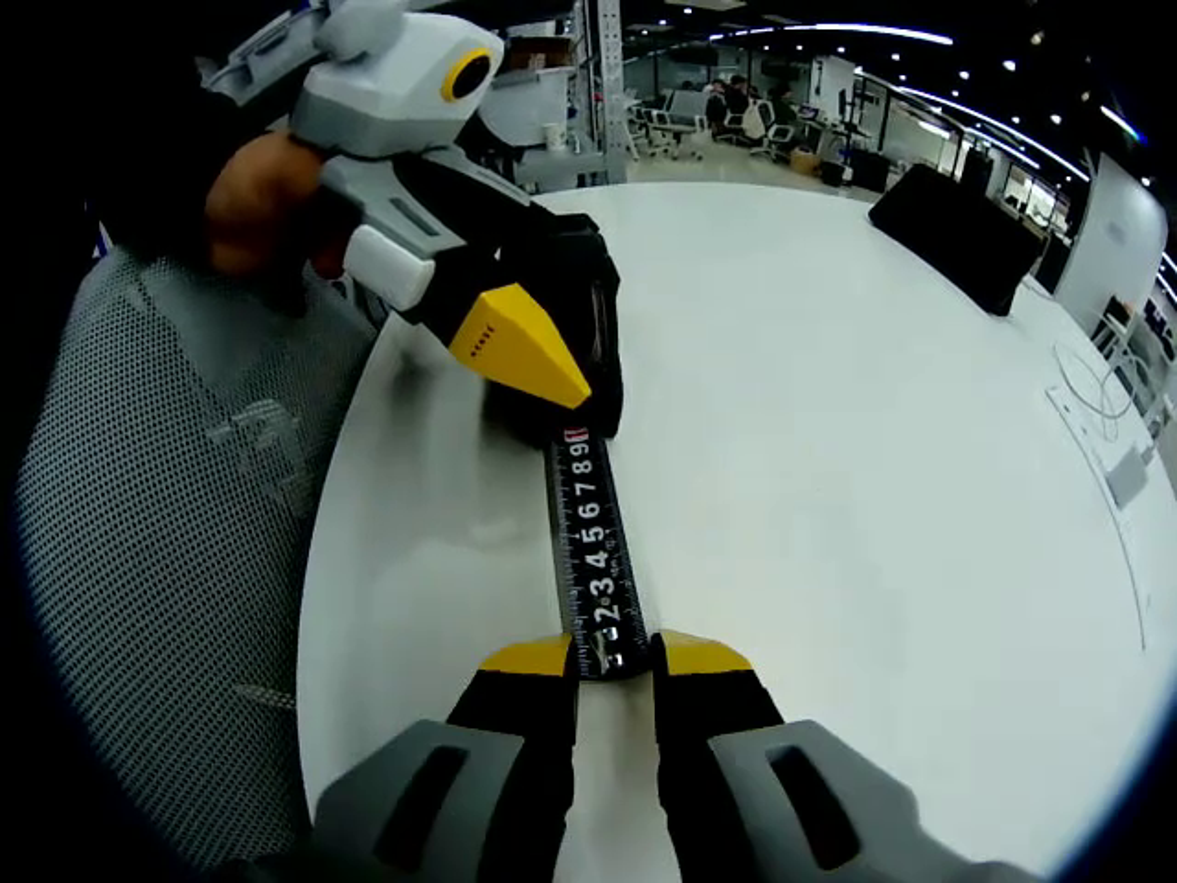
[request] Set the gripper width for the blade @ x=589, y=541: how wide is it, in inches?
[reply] 1.0 in
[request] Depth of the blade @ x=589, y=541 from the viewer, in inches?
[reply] 5.3 in
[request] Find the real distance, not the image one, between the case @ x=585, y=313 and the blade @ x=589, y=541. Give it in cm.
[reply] 8.3 cm
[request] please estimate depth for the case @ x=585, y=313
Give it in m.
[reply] 0.139 m
